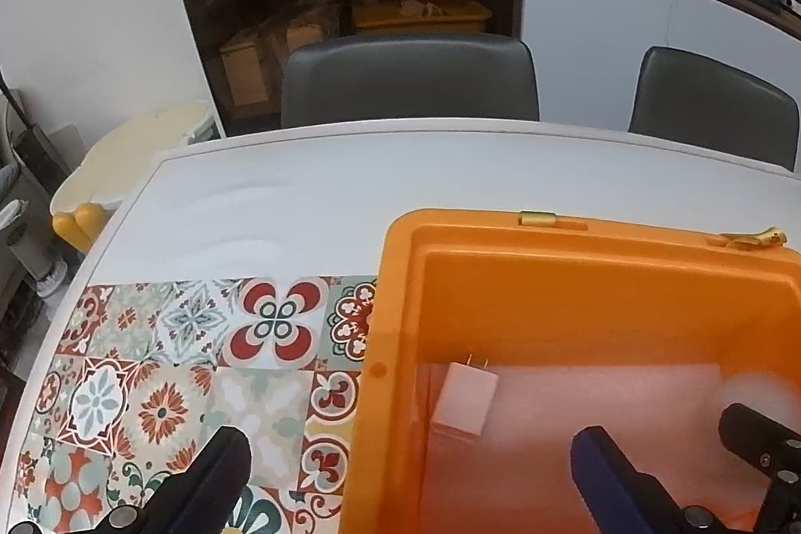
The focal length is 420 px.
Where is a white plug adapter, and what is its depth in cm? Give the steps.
Pixel: (465, 399)
Opposite edges: (455, 429), (475, 367)
Span in the image = √((475 − 455)² + (429 − 367)²) = 65 px
Actual span ≈ 4.5 cm
Distance = focal length × actual span / span in the image = 420 × 4.5 / 65 = 29.1 cm
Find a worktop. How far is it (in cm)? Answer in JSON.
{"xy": [281, 208], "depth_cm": 45.4}
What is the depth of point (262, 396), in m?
0.320
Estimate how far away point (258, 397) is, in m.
0.319
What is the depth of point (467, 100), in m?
0.540
